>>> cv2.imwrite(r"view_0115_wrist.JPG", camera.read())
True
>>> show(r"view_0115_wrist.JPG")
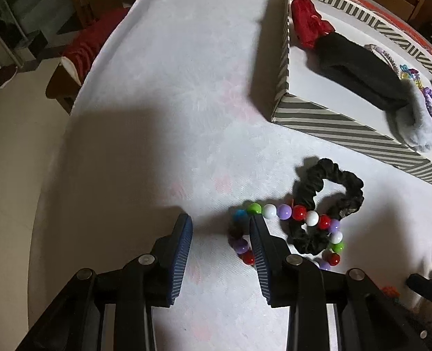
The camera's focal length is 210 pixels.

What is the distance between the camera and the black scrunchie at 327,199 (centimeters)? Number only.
13.7

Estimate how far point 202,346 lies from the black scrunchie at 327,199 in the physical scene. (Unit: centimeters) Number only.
13.6

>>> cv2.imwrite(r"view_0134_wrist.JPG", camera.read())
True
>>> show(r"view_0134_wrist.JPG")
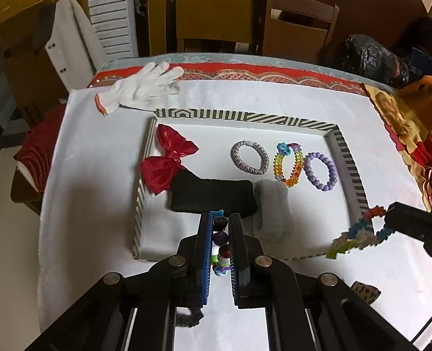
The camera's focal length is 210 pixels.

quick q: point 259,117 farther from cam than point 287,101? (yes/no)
No

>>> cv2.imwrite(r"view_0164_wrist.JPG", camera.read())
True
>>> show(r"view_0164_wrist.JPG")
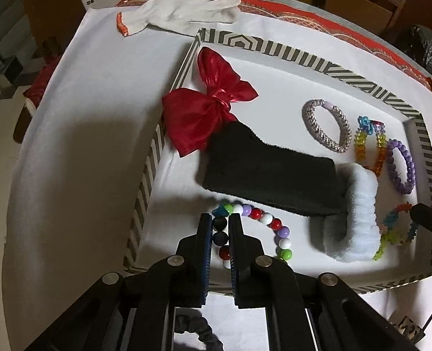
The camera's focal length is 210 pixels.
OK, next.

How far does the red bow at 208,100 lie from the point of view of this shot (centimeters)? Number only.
15.9

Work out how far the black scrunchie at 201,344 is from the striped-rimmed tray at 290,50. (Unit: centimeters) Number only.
28.7

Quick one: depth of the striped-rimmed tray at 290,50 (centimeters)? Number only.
18.6

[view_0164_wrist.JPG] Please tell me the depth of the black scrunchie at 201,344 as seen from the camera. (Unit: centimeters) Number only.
12.7

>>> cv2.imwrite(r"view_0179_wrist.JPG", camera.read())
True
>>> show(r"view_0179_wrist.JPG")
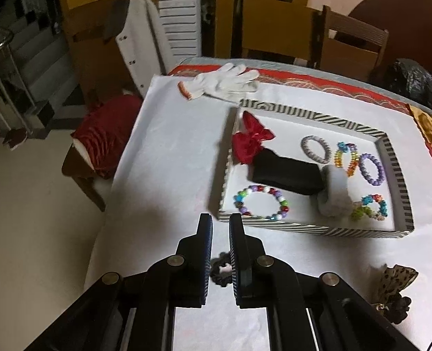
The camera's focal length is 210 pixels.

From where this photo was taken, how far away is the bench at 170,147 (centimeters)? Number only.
35.5

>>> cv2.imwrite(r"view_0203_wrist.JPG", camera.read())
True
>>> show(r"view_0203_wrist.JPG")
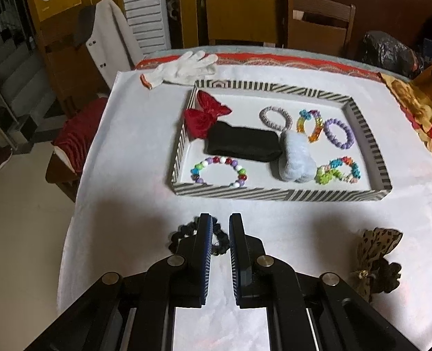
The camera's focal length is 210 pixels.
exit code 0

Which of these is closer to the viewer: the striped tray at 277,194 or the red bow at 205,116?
striped tray

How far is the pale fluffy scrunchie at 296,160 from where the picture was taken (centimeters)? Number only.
26.8

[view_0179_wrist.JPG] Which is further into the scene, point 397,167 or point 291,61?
point 291,61

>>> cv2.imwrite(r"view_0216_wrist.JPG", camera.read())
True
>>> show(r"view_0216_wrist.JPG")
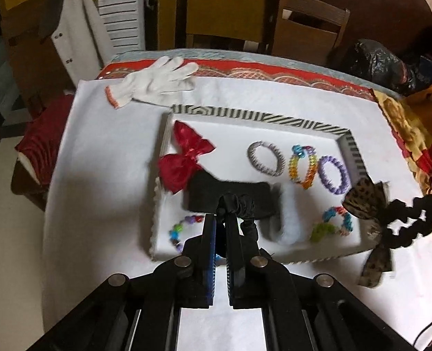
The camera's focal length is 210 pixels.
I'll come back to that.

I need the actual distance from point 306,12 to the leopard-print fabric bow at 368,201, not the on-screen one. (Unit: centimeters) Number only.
86.1

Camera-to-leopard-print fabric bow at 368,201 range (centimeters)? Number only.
18.9

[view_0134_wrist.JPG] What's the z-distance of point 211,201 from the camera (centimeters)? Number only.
25.6

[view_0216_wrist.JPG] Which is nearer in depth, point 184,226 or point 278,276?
point 278,276

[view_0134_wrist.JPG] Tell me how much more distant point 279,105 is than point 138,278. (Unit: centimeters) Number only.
33.0

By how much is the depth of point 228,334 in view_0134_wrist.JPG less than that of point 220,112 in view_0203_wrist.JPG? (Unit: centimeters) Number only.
15.7

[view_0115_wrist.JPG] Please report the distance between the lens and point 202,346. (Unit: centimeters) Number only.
10.8

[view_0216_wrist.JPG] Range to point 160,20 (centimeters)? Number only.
73.6

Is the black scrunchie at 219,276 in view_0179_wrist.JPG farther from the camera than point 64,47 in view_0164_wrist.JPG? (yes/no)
No

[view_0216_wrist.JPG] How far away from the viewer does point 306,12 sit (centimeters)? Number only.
62.8

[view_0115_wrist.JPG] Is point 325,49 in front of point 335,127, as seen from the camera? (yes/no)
No

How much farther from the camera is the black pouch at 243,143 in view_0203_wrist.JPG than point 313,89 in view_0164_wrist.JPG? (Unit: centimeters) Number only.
8.6

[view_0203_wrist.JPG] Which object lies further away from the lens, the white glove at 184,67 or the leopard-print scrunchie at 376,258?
white glove

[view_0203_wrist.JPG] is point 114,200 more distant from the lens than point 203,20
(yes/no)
No

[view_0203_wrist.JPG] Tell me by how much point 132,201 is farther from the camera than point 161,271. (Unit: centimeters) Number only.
21.0

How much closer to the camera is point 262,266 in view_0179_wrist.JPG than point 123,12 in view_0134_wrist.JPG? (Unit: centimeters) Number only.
58.1

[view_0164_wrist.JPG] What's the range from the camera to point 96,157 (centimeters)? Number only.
16.7

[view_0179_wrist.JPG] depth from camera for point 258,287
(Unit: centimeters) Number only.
7.3

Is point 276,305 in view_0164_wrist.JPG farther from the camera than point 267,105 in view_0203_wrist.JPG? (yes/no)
No

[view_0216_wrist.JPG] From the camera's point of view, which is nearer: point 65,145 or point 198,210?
point 198,210

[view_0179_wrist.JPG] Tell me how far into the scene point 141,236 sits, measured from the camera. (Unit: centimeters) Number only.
27.1

